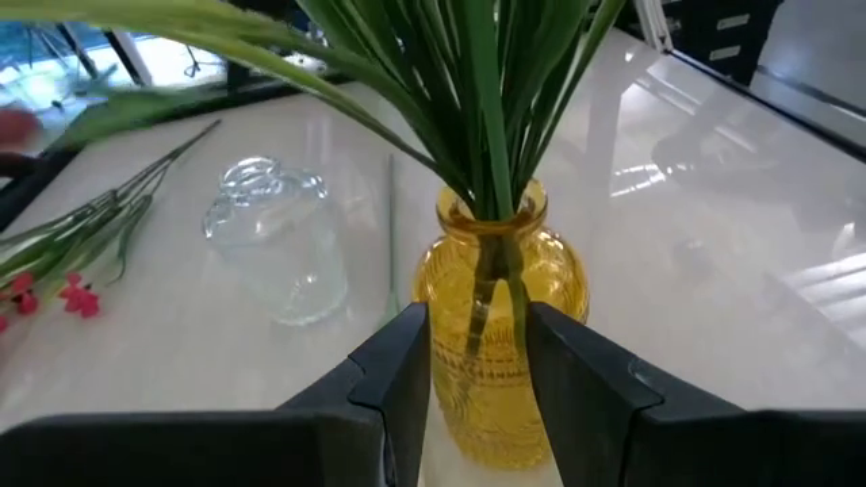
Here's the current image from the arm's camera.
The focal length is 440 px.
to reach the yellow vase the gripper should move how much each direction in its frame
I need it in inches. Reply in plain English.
About 0.1 inches right, 0.4 inches up and 0.8 inches forward.
